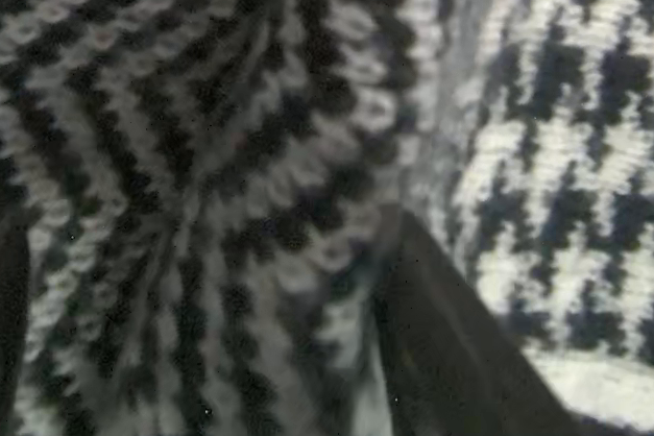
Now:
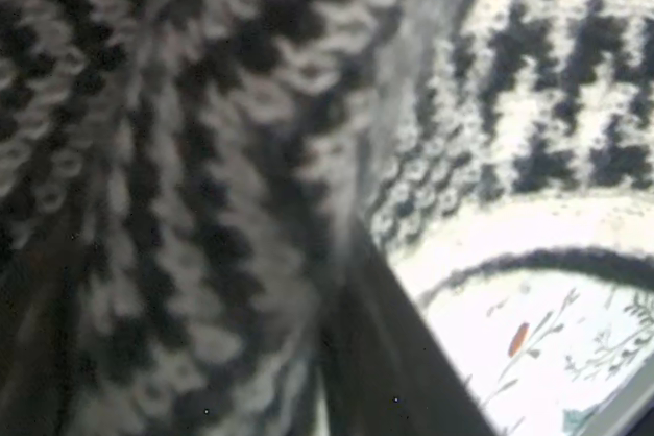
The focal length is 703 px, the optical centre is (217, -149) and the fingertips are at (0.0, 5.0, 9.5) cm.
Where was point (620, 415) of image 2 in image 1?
out of view
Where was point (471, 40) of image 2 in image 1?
[460, 209]
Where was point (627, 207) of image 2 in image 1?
[604, 372]
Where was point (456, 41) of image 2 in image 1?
[446, 210]
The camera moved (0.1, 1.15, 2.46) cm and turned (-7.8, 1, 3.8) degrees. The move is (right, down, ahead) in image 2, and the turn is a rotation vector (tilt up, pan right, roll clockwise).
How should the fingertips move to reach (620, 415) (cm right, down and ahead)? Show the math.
Match in image 1: out of view, so can't triangulate
Estimated depth ≈ 23.3 cm
Right of the camera ≈ 13.5 cm
Down from the camera ≈ 17.6 cm
Offset = (right, down, depth) - fingertips = (13.5, 17.6, 23.3) - (0.0, 5.0, 9.5) = (13.5, 12.6, 13.8) cm
If I closed now, would that point be between the fingertips? no
